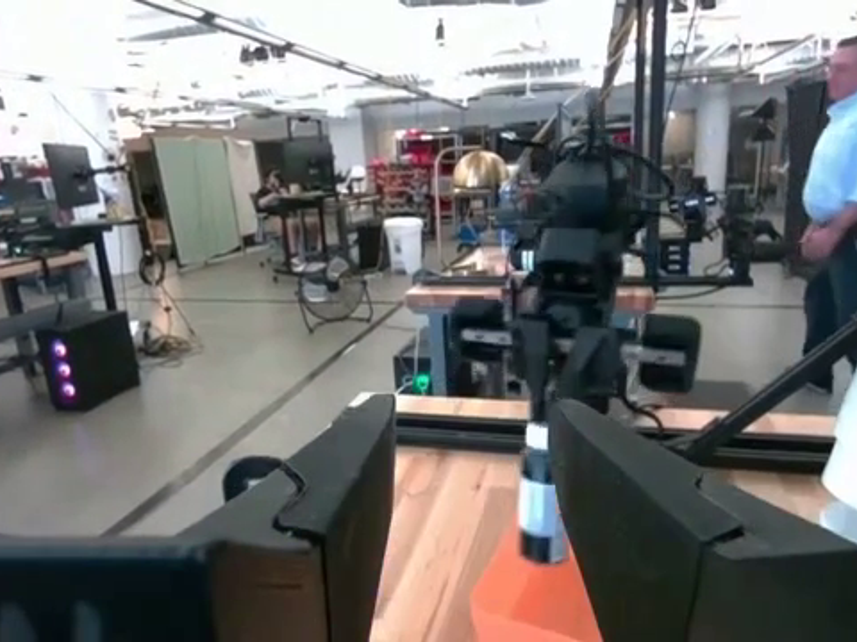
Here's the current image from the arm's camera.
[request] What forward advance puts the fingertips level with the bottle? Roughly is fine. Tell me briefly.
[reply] Still 22 cm.
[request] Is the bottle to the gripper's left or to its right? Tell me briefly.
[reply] Looks like right.
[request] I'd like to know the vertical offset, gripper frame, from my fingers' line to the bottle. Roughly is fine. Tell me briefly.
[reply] Move 19 cm down.
